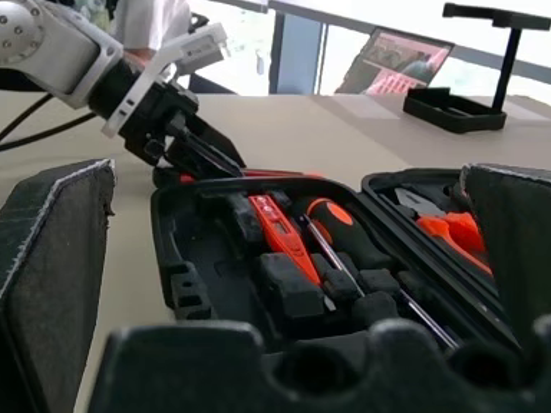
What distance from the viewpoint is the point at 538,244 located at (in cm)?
8.1

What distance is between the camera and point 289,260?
1.004 ft

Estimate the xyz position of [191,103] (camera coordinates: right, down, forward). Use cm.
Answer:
(-5.9, -7.4, 39.9)

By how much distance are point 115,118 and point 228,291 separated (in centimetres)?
15.6

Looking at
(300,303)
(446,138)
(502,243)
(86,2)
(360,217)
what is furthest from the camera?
(86,2)

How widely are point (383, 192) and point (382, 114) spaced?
0.32m

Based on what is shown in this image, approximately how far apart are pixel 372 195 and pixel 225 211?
101 mm

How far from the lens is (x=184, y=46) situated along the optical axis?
383mm

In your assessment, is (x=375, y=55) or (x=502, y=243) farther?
(x=375, y=55)

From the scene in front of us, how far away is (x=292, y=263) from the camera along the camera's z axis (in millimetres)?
303

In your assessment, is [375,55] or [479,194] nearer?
[479,194]

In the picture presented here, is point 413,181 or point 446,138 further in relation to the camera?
point 446,138

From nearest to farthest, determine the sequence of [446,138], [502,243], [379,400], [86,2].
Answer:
[379,400] < [502,243] < [446,138] < [86,2]

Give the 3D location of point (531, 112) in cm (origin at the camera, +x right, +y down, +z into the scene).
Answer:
(35.5, -13.1, 78.4)

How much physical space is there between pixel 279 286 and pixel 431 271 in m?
0.08

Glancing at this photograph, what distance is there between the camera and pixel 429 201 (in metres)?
0.41

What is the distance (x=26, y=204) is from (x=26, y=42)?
0.32 meters

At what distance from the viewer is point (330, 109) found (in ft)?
2.34

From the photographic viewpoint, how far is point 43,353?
2.58 inches

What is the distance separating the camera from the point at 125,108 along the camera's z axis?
377mm

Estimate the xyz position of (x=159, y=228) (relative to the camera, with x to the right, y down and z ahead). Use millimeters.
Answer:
(-64, 12, 317)

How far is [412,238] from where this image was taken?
34.0 centimetres

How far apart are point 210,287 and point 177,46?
0.574 ft
